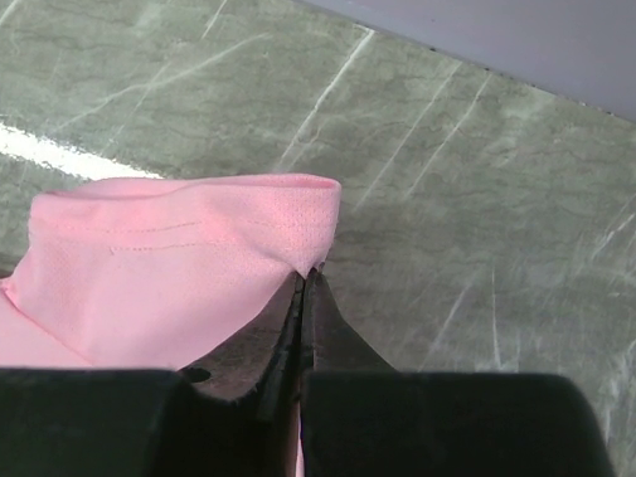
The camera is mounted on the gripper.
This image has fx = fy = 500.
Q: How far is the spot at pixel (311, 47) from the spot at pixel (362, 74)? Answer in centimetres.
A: 2.8 cm
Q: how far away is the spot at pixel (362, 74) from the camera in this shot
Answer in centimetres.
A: 24.0 cm
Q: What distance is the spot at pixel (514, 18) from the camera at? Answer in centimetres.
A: 24.2 cm
